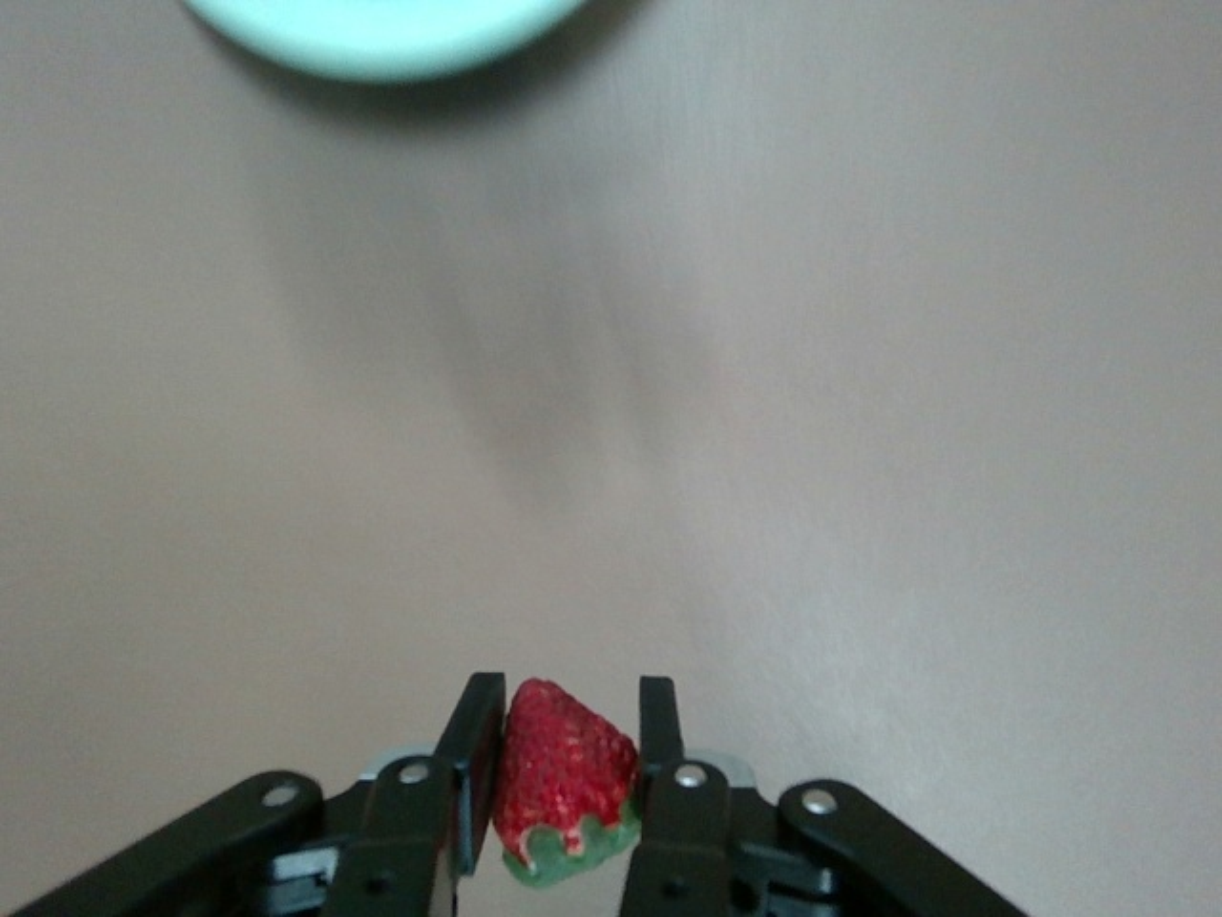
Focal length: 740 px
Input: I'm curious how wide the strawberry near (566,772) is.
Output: around 0.025 m
